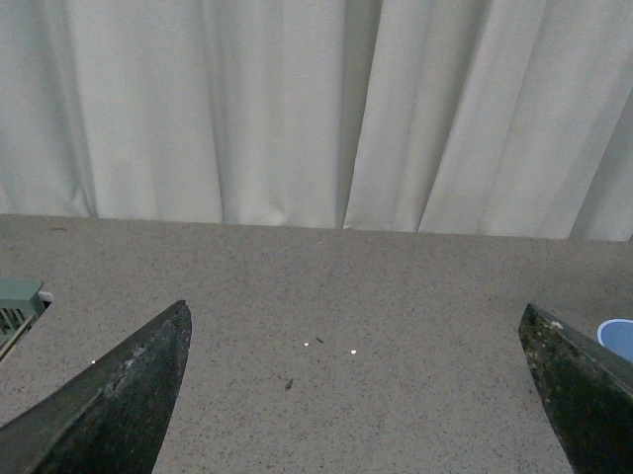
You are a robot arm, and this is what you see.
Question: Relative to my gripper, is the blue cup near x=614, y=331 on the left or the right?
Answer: right

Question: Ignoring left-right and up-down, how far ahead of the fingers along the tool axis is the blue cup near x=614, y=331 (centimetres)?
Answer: 19.8 centimeters

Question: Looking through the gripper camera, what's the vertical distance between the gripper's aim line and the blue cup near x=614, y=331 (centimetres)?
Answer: 18.9 centimeters down

